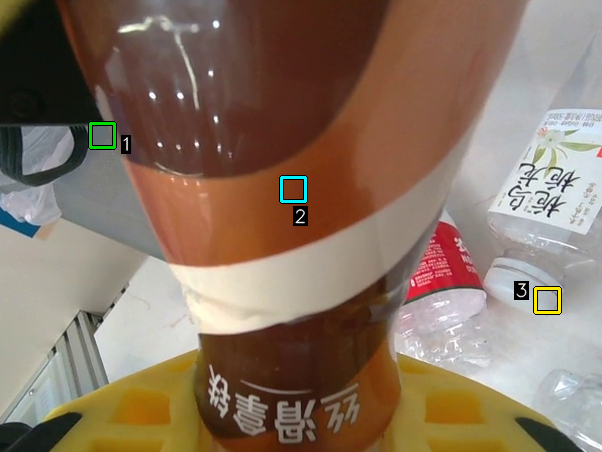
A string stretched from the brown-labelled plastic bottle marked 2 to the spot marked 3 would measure 24.4 cm.
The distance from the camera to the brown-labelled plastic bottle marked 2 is 3.9 cm.
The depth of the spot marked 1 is 34.7 cm.
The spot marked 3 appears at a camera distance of 23.1 cm.
